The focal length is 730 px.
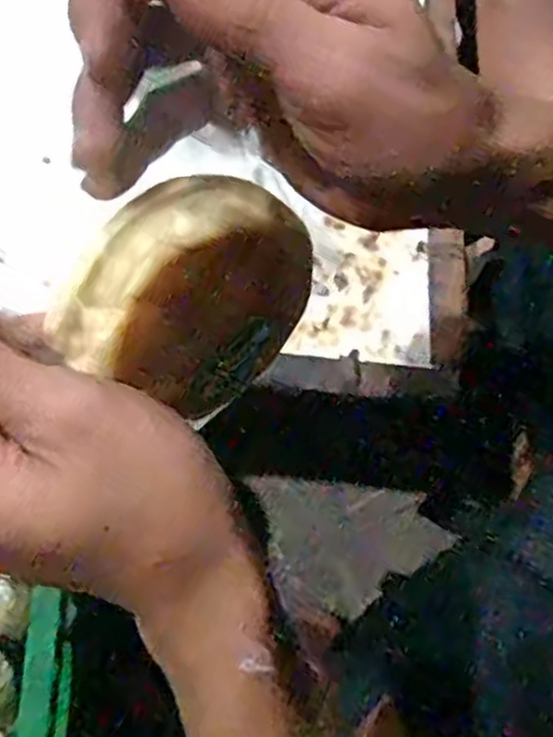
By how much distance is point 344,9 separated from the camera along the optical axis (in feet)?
0.576

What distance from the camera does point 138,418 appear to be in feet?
0.646

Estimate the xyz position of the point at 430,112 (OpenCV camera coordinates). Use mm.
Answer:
(39, -66, 187)

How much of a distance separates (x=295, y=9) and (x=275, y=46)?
12mm

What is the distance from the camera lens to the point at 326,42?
172mm

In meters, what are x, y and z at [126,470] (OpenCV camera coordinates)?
(-0.038, 0.025, 0.187)

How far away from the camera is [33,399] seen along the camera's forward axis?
18.2 centimetres

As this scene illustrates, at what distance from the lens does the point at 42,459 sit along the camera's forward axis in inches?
7.14

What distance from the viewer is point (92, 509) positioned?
185mm

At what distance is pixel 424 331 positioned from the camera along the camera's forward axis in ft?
1.540

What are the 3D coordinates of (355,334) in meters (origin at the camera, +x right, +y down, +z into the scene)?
(0.047, -0.023, 0.468)

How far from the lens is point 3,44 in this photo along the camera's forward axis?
1.589 ft

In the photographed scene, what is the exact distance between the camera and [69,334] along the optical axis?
21.5 cm
